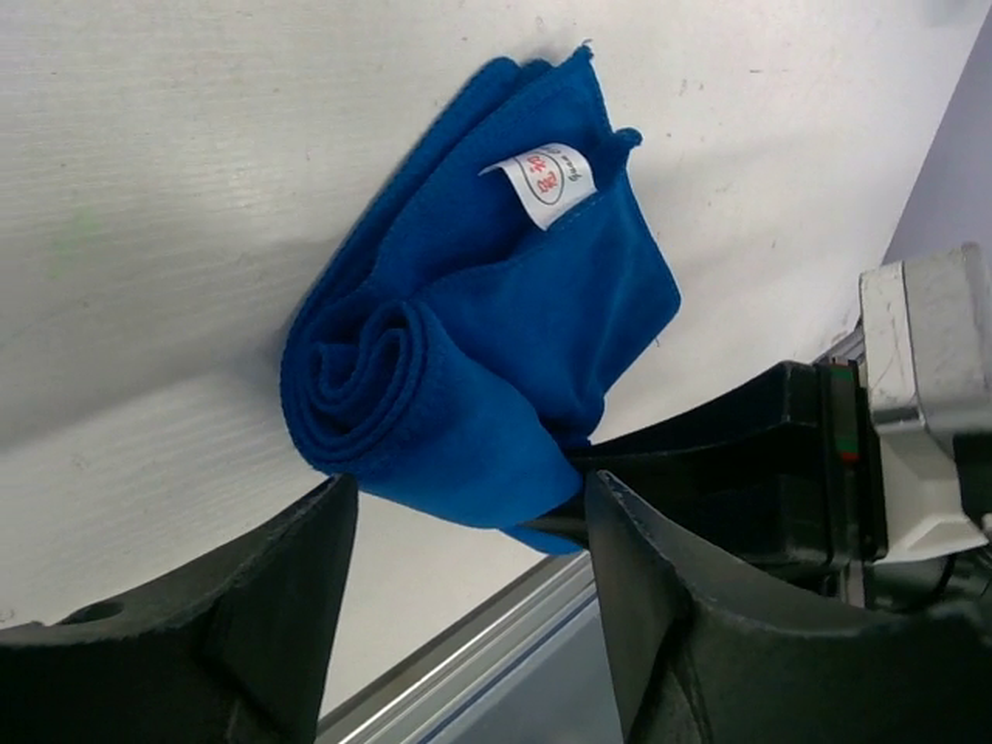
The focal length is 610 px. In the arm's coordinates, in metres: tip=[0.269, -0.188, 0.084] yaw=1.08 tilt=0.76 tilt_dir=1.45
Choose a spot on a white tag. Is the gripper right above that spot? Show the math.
White tag: pixel (549, 177)
Where the gripper would land: (423, 436)
Gap right in the picture ≈ 0.082 m
Gap up in the picture ≈ 0.045 m
Picture right, in the arm's axes = (cos(yaw), sin(yaw)) = (cos(1.08), sin(1.08)) = (0.471, 0.882)
Picture up, in the arm's axes = (-sin(yaw), cos(yaw)) = (-0.882, 0.471)
Move = gap right * picture right + gap up * picture up = 0.082 * (0.471, 0.882) + 0.045 * (-0.882, 0.471) = (-0.001, 0.094) m
Target = tip + move = (0.269, -0.188) + (-0.001, 0.094) = (0.268, -0.094) m
Length of the move = sqrt((-0.001)^2 + 0.094^2) = 0.094 m
Lined up (within 0.02 m)? 0.094 >= 0.02, so no
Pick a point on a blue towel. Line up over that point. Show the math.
Blue towel: pixel (414, 378)
Where the gripper would land: (423, 436)
Gap right in the picture ≈ 0.002 m
Gap up in the picture ≈ 0.015 m
Picture right, in the arm's axes = (cos(yaw), sin(yaw)) = (cos(1.08), sin(1.08)) = (0.471, 0.882)
Picture up, in the arm's axes = (-sin(yaw), cos(yaw)) = (-0.882, 0.471)
Move = gap right * picture right + gap up * picture up = 0.002 * (0.471, 0.882) + 0.015 * (-0.882, 0.471) = (-0.012, 0.009) m
Target = tip + move = (0.269, -0.188) + (-0.012, 0.009) = (0.257, -0.179) m
Length of the move = sqrt((-0.012)^2 + 0.009^2) = 0.015 m
Already lined up (within 0.02 m)? 0.015 < 0.02, so yes
